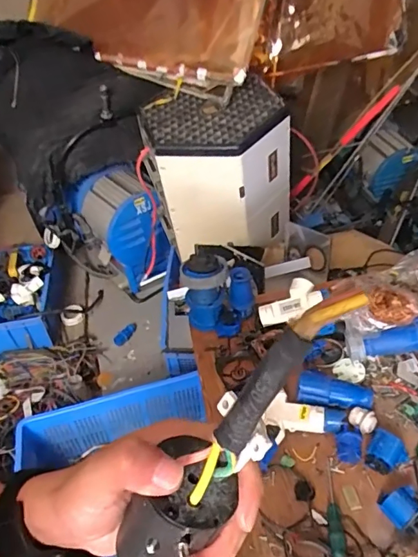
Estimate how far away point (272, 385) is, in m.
0.192
